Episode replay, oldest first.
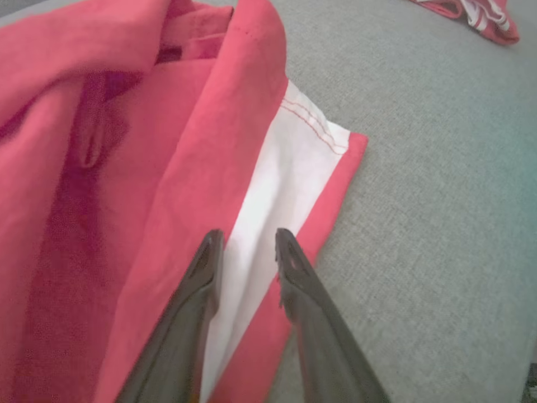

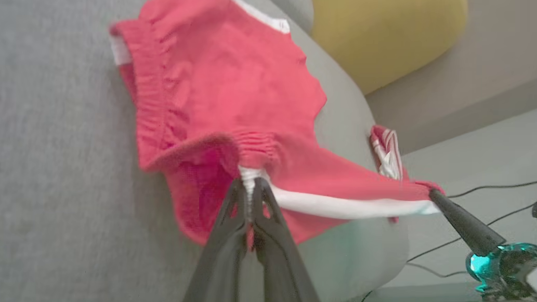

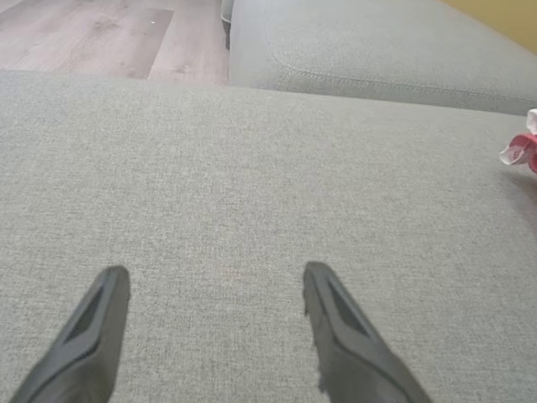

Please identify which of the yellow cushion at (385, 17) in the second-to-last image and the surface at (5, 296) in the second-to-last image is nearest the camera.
the surface at (5, 296) in the second-to-last image
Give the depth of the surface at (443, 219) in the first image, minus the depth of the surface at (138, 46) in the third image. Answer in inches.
-63 inches
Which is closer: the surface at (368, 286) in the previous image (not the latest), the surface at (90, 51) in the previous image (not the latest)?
the surface at (90, 51) in the previous image (not the latest)
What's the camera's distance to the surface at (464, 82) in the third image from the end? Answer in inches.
roughly 10 inches
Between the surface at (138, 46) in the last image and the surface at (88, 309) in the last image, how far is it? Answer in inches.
roughly 73 inches
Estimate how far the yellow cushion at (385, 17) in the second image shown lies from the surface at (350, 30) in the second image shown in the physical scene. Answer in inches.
roughly 4 inches
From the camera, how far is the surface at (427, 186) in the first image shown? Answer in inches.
roughly 7 inches
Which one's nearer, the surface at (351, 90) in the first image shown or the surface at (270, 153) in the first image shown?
the surface at (270, 153) in the first image shown
